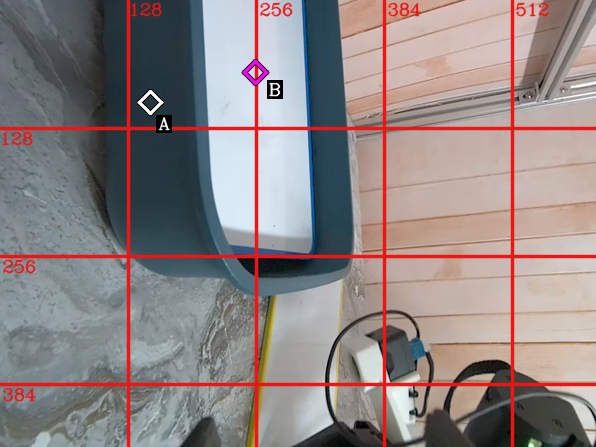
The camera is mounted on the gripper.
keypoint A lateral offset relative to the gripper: Left by 3.0 in.
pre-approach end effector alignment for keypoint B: Left by 2.2 in, then up by 1.8 in.
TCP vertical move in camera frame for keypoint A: Up.
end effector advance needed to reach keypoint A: 4.1 in.
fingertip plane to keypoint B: 10.2 in.
